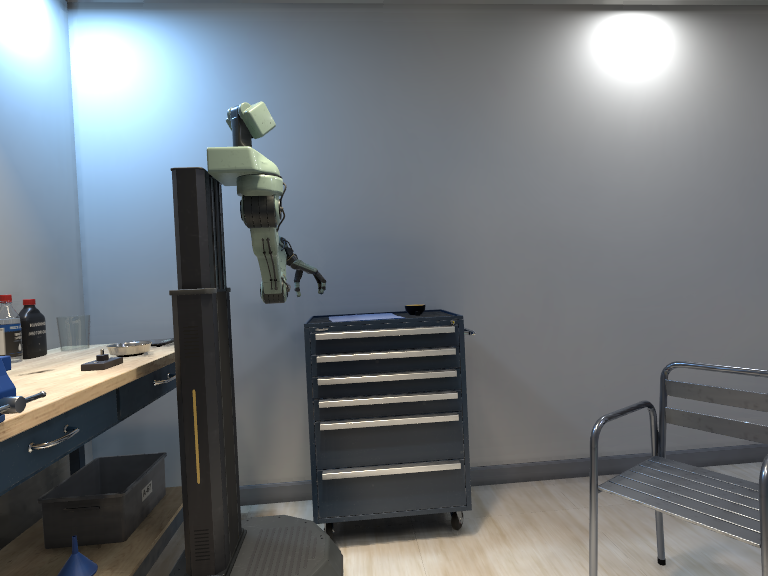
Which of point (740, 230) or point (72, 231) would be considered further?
point (740, 230)

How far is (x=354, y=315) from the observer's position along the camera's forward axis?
7.571ft

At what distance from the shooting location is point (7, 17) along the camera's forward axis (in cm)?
185.7

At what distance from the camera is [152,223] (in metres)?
2.324

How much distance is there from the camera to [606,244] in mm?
2525

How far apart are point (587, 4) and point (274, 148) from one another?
6.188 ft

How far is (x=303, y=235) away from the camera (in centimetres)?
238.8

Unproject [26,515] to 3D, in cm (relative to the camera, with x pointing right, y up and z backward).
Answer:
(-143.8, -91.5, -183.1)

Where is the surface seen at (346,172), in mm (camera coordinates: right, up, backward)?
(-198, 610, -2402)

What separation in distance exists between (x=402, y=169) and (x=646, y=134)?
1387 millimetres

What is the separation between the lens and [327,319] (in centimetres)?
220.1

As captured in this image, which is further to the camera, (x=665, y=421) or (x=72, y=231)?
(x=72, y=231)

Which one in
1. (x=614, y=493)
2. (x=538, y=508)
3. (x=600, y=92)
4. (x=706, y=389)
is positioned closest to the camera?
(x=614, y=493)

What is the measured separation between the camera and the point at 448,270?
8.050ft

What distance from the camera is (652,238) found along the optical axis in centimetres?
254.7

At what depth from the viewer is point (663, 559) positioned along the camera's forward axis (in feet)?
5.691

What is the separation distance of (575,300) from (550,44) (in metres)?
1.407

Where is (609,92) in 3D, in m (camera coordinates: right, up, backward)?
(1.247, 1.081, -2.516)

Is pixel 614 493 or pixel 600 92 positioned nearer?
pixel 614 493

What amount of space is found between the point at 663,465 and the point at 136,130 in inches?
108.21

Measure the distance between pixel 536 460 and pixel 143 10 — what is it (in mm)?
3137

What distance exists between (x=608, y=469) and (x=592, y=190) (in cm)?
155.0

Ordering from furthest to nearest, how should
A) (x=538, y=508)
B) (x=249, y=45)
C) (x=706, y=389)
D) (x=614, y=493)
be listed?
(x=249, y=45) → (x=538, y=508) → (x=706, y=389) → (x=614, y=493)
